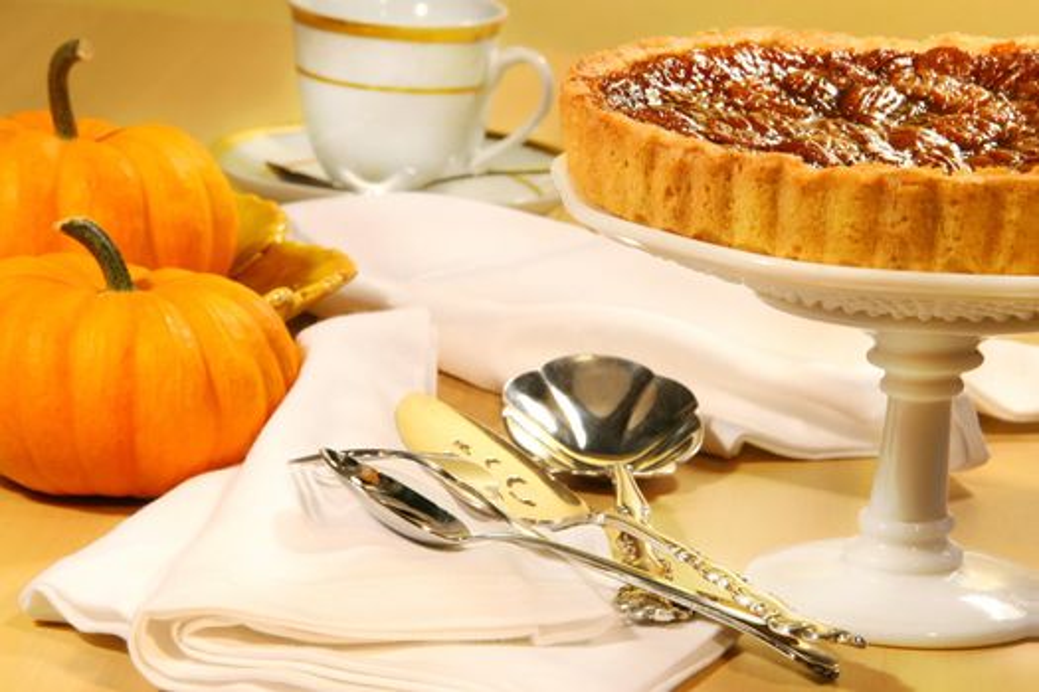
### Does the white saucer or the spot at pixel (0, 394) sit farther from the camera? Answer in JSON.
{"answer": "white saucer"}

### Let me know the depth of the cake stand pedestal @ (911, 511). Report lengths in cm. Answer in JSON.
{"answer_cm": 99.8}

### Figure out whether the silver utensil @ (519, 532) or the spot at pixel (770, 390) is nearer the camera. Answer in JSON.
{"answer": "silver utensil @ (519, 532)"}

